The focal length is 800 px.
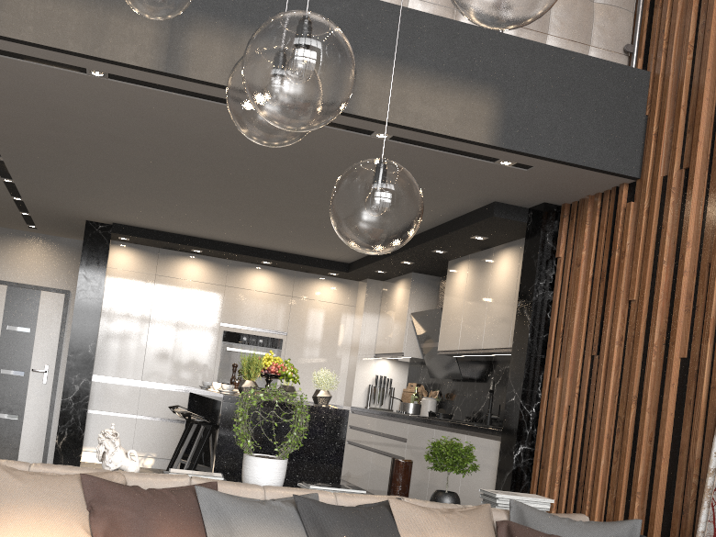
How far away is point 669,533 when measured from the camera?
3824mm

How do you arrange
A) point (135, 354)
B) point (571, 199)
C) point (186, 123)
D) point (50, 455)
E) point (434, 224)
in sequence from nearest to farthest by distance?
point (186, 123) < point (571, 199) < point (434, 224) < point (135, 354) < point (50, 455)

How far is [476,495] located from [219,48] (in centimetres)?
337

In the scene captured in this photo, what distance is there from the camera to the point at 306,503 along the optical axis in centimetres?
318

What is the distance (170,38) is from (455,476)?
11.9 ft

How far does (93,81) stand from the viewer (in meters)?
4.11

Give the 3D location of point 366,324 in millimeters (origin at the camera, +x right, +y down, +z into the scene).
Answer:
(93, 611, 8712)

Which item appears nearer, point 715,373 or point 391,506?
point 391,506

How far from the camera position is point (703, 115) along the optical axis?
13.8ft

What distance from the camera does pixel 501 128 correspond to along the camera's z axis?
4397 mm

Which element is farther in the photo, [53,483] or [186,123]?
[186,123]

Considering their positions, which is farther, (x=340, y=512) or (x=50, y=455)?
(x=50, y=455)

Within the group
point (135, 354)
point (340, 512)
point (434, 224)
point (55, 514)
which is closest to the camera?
point (55, 514)

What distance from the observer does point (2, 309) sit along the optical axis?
8852 mm

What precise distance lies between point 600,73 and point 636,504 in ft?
7.62

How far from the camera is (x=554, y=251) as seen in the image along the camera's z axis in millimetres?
5318

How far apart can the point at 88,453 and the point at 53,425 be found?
1.14 m

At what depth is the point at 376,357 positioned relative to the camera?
871 centimetres

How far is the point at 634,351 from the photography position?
433 cm

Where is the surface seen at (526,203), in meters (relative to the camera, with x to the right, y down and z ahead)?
(1.10, -0.41, 5.41)

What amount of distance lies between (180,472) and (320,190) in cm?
263

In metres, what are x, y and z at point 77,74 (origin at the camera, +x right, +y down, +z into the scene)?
(-1.38, -0.95, 4.05)

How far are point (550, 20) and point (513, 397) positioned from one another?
7.38ft
